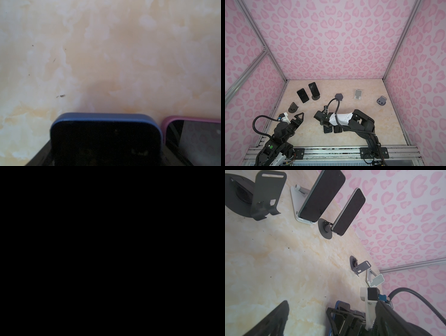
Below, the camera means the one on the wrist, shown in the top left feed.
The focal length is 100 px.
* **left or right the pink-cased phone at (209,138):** right
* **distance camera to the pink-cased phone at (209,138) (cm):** 8.4
